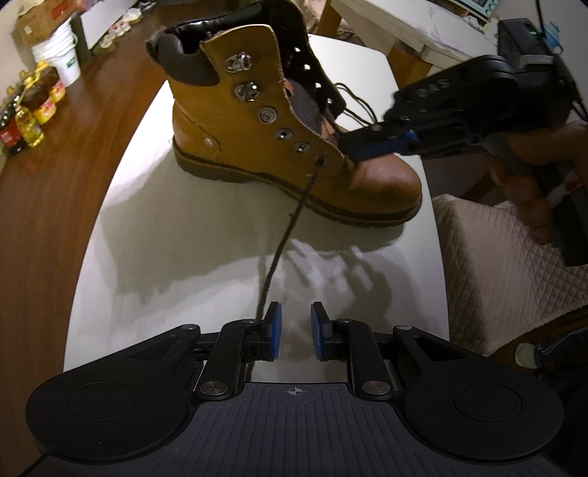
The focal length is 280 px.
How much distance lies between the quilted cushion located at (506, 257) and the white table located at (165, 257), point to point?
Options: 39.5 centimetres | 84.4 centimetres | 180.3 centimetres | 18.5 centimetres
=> 84.4 centimetres
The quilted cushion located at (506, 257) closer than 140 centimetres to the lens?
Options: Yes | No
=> Yes
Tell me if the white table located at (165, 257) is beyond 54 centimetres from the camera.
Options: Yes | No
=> No
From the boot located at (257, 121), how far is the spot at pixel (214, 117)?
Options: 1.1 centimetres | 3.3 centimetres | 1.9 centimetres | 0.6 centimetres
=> 3.3 centimetres
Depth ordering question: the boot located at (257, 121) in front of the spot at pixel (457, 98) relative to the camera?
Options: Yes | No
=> No
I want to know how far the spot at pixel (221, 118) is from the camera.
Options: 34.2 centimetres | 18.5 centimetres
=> 18.5 centimetres
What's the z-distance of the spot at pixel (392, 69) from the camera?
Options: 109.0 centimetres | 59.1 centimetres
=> 59.1 centimetres
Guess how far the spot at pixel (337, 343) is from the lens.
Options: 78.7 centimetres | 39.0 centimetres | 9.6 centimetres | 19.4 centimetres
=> 9.6 centimetres
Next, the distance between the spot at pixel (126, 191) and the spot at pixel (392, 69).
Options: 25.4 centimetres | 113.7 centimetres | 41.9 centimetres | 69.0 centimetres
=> 69.0 centimetres
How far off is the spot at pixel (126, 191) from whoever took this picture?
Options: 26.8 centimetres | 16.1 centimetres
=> 26.8 centimetres
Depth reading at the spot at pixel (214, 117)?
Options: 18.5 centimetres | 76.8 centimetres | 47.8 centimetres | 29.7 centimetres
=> 18.5 centimetres
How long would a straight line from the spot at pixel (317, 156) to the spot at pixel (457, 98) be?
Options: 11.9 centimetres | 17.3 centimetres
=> 11.9 centimetres
